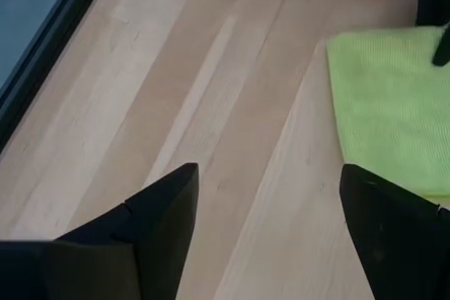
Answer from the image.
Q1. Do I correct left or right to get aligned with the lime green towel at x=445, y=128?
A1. right

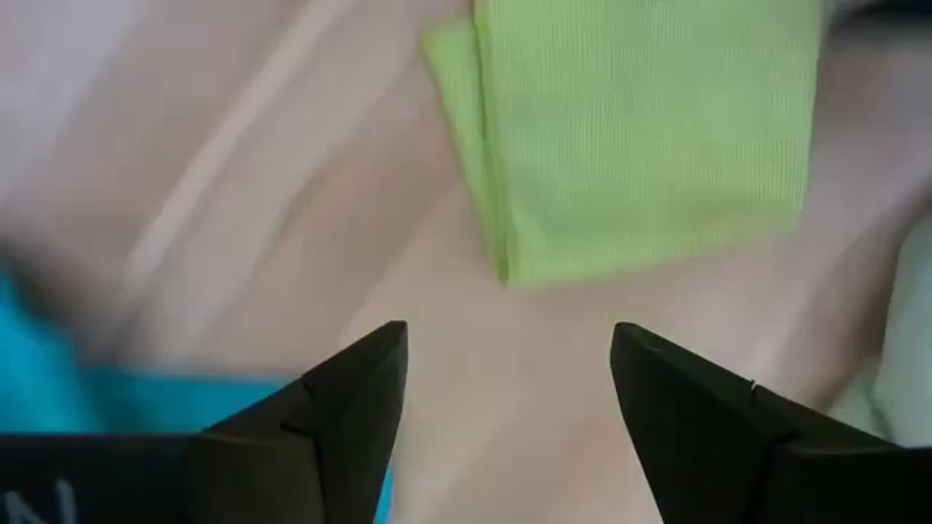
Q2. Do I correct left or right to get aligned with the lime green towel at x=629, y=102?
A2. right

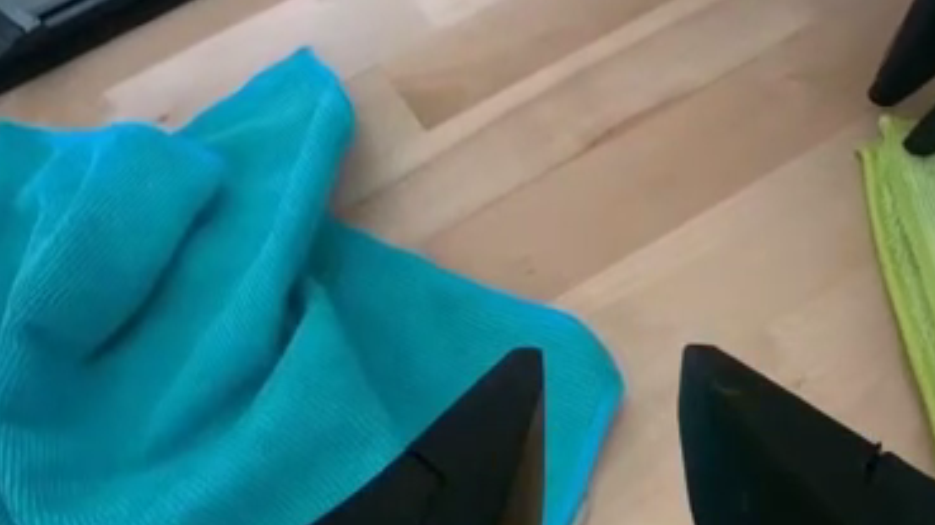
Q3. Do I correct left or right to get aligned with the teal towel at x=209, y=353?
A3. left

